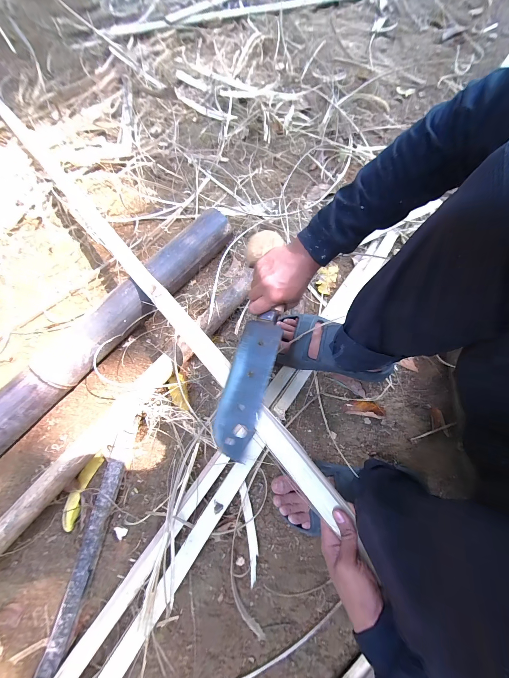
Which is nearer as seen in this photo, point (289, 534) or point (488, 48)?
point (289, 534)

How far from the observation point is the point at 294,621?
0.436 metres

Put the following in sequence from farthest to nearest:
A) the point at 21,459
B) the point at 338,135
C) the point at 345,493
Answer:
1. the point at 338,135
2. the point at 21,459
3. the point at 345,493

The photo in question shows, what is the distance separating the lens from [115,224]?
2.170 feet

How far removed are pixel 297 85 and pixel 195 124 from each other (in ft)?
1.187

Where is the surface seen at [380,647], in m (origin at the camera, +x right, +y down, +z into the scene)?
(0.131, 0.322, 0.267)

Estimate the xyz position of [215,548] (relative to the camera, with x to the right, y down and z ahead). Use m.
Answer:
(-0.071, 0.383, 0.468)

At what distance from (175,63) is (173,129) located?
0.959 feet

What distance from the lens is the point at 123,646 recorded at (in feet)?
1.315

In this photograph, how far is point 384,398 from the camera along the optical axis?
541mm

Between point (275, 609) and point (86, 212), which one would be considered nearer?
point (275, 609)

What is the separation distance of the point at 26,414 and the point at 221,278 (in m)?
0.464

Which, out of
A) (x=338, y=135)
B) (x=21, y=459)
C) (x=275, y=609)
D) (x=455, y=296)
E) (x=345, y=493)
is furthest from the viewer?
(x=338, y=135)

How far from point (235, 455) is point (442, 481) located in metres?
0.419

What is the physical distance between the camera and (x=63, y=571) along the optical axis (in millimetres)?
458

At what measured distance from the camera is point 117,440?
1.664 feet

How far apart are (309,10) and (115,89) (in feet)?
2.674

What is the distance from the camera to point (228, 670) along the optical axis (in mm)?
416

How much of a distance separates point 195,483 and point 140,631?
0.211 meters

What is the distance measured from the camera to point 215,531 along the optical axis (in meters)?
0.473

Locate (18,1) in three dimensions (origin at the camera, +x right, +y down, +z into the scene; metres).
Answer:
(-0.883, -1.266, 0.960)

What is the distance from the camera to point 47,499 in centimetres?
43.6

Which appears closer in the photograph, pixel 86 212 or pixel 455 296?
pixel 455 296
